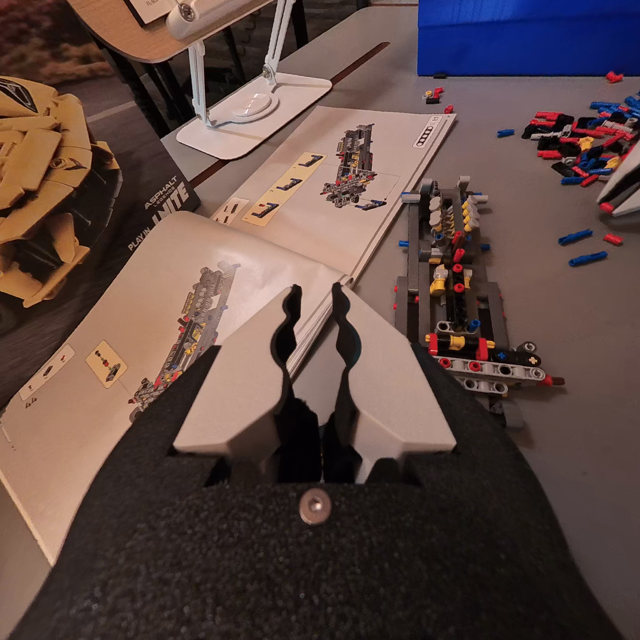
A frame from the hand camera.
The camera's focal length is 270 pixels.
Measured from the camera, the spot at pixel (532, 266) is 207 mm away.
Of the spot at pixel (331, 190) and the spot at pixel (251, 35), the more distant from the viewpoint is the spot at pixel (251, 35).
The z-distance from the camera to the spot at pixel (124, 230) is 265 mm.
From the lens, the spot at pixel (106, 350) is about 238 mm away.
The spot at pixel (258, 278) and the spot at pixel (124, 230) are 153 mm apart.
The distance from the camera to the spot at pixel (258, 278) is 233 mm.
The picture puts the spot at pixel (160, 246) at a depth of 256 mm.
The distance of the spot at pixel (331, 190) from the spot at pixel (106, 350) is about 268 mm.
